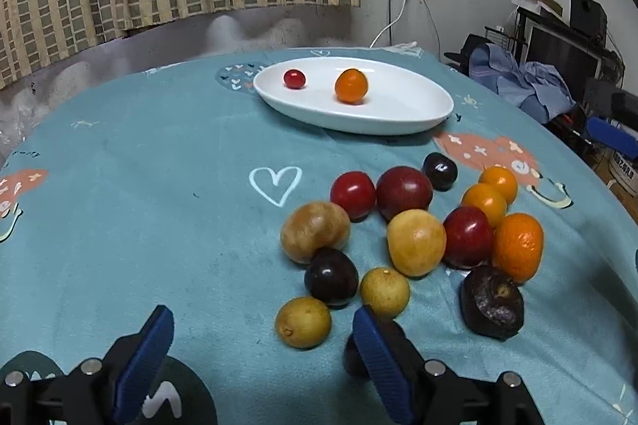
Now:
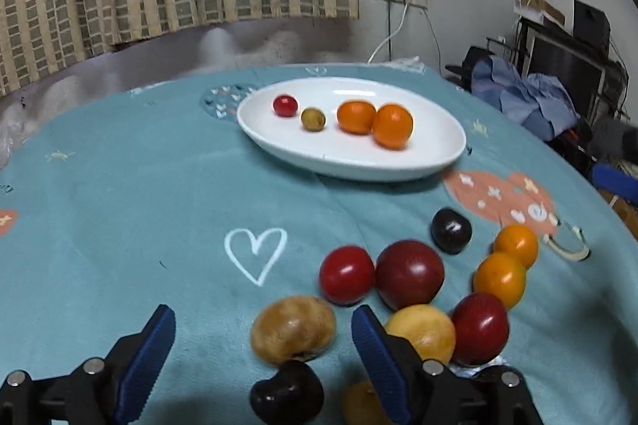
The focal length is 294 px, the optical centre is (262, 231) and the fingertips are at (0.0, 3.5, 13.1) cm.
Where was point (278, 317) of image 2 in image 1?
[308, 215]
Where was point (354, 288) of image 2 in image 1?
[359, 203]
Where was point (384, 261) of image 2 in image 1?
[383, 183]
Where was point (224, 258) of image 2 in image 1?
[249, 188]
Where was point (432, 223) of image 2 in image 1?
[423, 165]
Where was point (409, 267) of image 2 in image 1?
[403, 185]
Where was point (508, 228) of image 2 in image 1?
[490, 169]
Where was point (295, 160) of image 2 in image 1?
[306, 116]
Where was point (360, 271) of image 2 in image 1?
[363, 190]
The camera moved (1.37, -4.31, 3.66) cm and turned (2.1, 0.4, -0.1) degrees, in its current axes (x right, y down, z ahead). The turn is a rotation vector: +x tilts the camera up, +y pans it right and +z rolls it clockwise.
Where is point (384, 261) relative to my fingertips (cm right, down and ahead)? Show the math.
Same point in image 1: (383, 183)
Lens distortion: too large to triangulate
Depth ≈ 14.9 cm
Right of the camera ≈ 6.6 cm
Down from the camera ≈ 1.6 cm
Offset = (right, down, depth) - fingertips = (6.6, 1.6, 14.9) - (0.0, 3.5, 13.1) = (6.6, -1.9, 1.8) cm
Would closing now pinch that exact spot? no
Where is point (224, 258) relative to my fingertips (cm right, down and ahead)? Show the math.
Same point in image 1: (249, 188)
Lens distortion: small
With the camera's turn undone = (249, 188) rotated by (-2.1, -0.4, 0.1) degrees = (247, 199)
Shift in y = 199 - 258 = -59 px
Pixels from centre = 199 - 231 = -32 px
Depth = (focal length * move down - pixels from centre * move ahead) / shift = (294 * (-4.31) - (-32) * 3.66) / (-59) = (-1267.14 - (-117.12)) / (-59) = -1150.02 / (-59) = 19.5 cm
Right of the camera = (x - centre x) * depth / focal length = (224 - 262) * 19.5 / 294 = -2.5 cm
Down from the camera = (y - centre y) * depth / focal length = (258 - 231) * 19.5 / 294 = 1.8 cm
Offset = (right, down, depth) - fingertips = (-2.5, 1.8, 19.5) - (0.0, 3.5, 13.1) = (-2.5, -1.7, 6.4) cm
Would closing now pinch that exact spot? no
